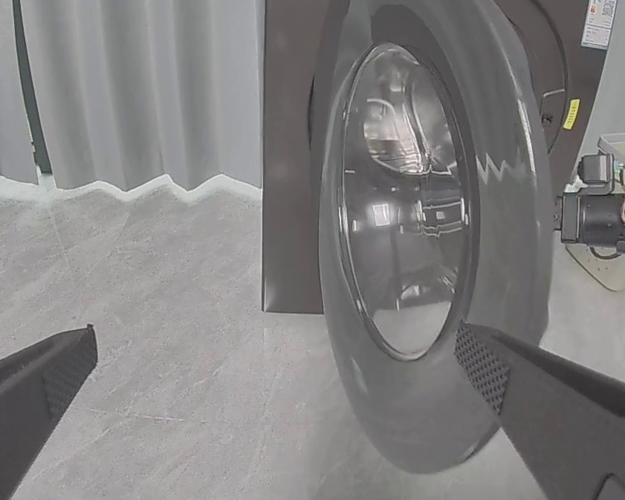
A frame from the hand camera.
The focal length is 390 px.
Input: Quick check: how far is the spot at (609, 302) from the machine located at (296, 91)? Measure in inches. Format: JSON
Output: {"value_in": 38}
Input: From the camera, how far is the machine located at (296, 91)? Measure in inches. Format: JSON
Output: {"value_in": 21}
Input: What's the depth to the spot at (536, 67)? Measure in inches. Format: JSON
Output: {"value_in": 21}
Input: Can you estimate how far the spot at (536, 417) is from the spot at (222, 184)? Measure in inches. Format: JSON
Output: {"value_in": 47}
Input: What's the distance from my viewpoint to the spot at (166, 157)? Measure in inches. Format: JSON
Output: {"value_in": 42}
